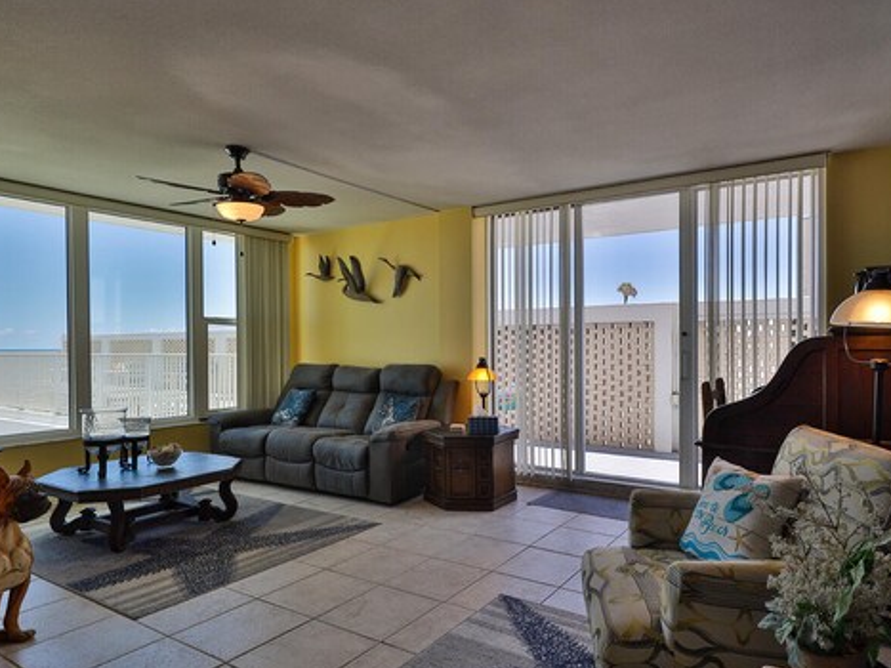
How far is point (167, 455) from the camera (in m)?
3.926
